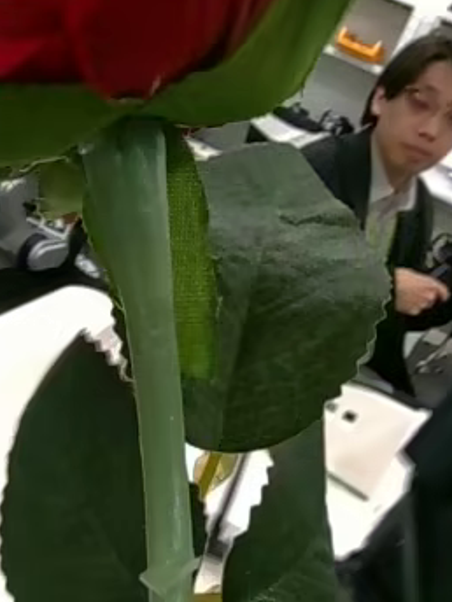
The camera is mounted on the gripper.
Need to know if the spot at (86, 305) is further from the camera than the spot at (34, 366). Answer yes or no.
Yes.

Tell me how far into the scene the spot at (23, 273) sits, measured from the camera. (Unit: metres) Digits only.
2.422

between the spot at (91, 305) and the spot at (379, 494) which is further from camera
spot at (91, 305)

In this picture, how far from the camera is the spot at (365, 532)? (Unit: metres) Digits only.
0.733

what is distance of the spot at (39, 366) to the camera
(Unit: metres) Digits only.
0.784

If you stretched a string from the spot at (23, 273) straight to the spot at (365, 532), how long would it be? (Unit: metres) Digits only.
1.931

